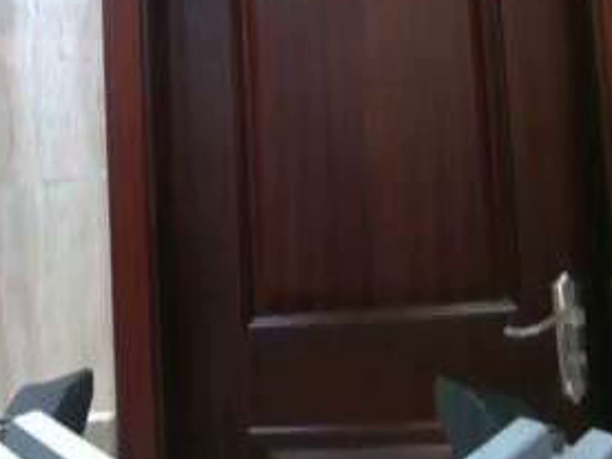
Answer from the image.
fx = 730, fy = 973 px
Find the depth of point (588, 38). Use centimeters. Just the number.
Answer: 112
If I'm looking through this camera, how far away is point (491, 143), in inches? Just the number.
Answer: 46
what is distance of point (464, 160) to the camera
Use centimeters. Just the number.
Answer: 118
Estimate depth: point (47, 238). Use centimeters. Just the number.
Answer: 114
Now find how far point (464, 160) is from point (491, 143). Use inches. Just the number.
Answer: 2
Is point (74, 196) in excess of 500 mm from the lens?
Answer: Yes.
